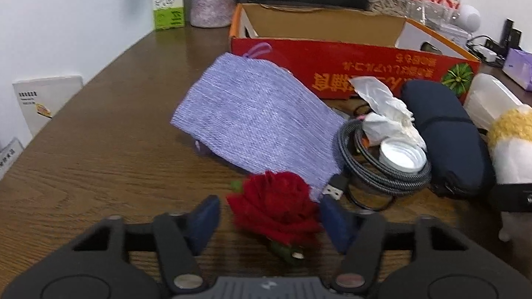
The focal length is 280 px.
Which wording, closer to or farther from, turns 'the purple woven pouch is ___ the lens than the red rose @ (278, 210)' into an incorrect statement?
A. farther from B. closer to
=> B.
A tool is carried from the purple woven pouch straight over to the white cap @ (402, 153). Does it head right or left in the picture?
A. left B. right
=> B.
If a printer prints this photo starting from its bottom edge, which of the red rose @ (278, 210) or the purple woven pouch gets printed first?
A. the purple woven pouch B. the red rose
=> B.
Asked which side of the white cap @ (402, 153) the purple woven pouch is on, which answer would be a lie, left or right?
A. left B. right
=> B.
